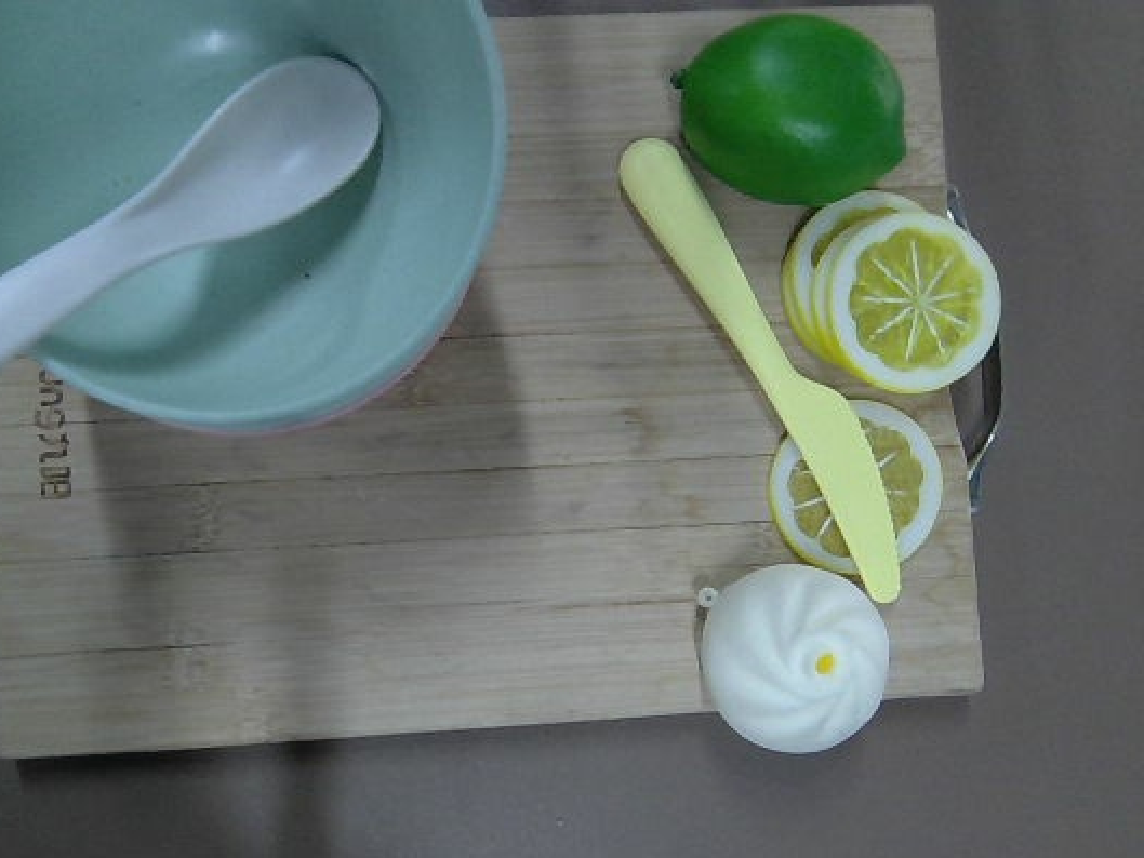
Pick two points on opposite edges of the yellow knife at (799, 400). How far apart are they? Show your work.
Real size ≈ 16.6 cm
Edge pixels: (641, 140), (899, 565)
Size in pixels = sqrt((899 - 641)^2 + (565 - 140)^2) = 497 px
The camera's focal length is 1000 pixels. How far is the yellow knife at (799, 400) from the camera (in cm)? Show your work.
Depth = focal length * real size / size in pixels = 1000 * 16.6 / 497 = 33.4 cm
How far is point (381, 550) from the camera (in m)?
0.332
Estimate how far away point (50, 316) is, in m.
0.227
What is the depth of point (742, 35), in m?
0.305
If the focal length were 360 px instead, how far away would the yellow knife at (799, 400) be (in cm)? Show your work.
Depth = focal length * real size / size in pixels = 360 * 16.6 / 497 = 12.0 cm
